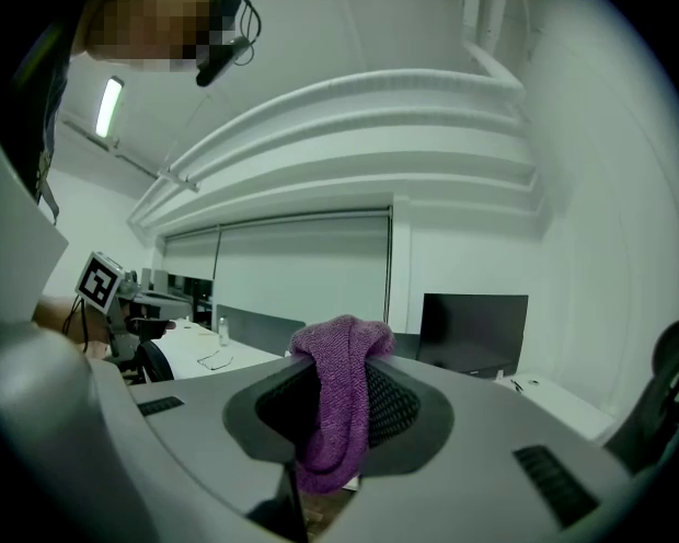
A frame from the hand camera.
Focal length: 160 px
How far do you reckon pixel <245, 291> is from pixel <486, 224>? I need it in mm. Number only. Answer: 1879
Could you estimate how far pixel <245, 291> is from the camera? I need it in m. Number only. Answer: 1.387
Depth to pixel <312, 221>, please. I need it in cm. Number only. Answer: 125.7
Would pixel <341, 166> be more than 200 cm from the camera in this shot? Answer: no
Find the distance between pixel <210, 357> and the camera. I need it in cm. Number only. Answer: 74.8
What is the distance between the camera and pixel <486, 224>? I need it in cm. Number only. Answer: 73.8
